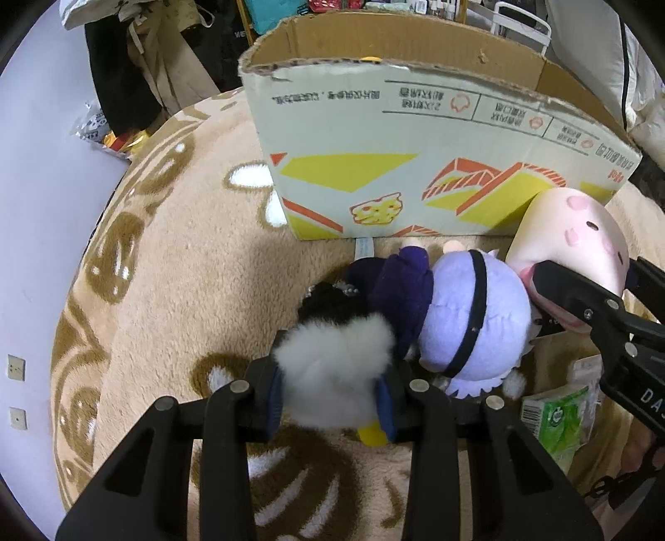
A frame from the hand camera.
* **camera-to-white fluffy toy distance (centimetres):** 8.7
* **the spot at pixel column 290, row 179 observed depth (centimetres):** 10.9
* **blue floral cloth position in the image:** blue floral cloth not found
